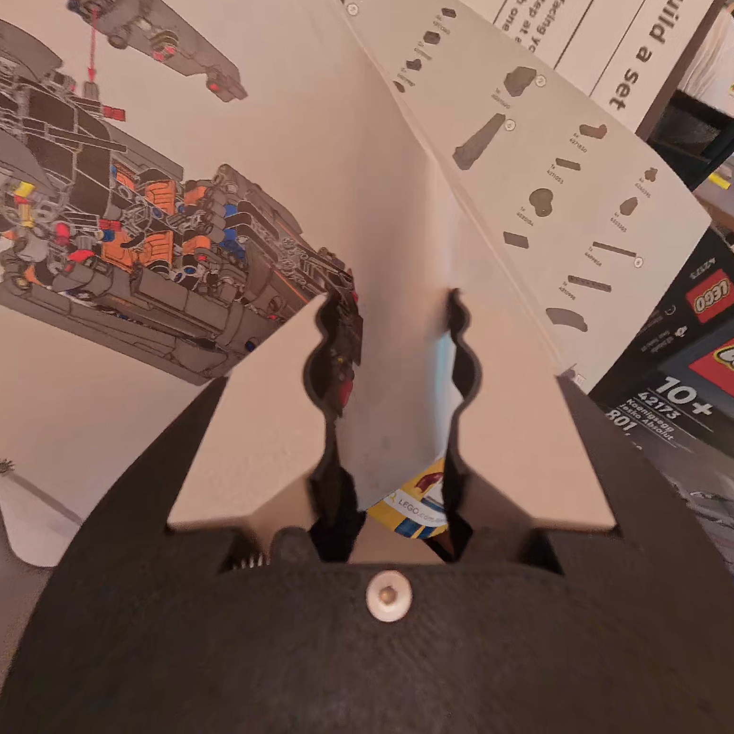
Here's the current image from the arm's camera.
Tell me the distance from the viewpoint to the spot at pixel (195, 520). around 6.7 centimetres
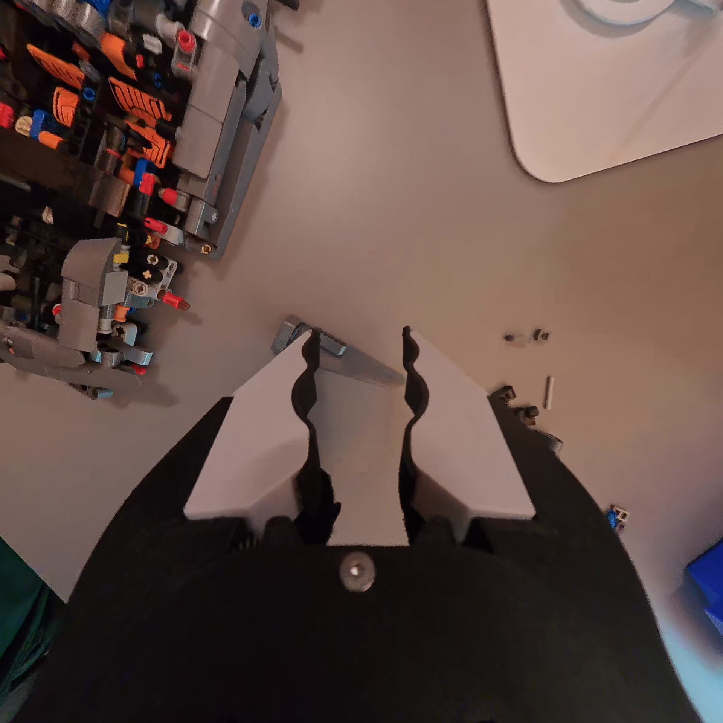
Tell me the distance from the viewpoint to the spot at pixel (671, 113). around 18.9 centimetres
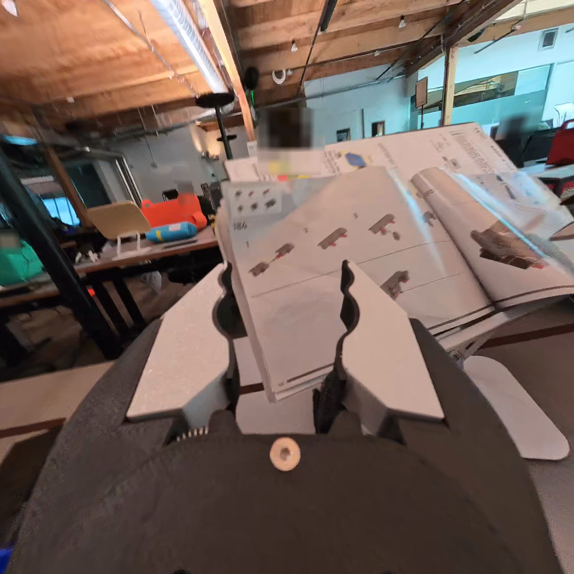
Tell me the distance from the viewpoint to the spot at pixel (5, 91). around 430.7 centimetres
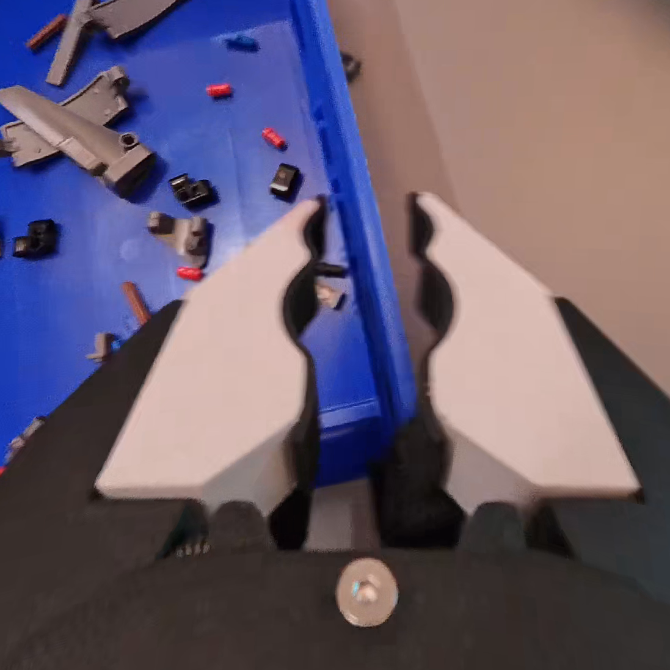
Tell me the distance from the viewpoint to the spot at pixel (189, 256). around 21.4 centimetres
